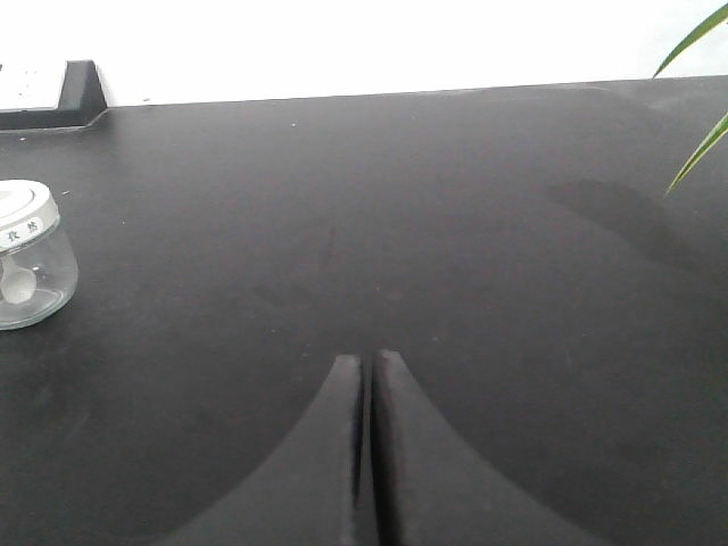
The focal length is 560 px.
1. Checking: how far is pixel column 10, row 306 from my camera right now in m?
0.363
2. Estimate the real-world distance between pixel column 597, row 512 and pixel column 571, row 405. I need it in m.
0.064
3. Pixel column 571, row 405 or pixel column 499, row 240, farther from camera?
pixel column 499, row 240
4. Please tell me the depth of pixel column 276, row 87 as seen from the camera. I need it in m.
0.836
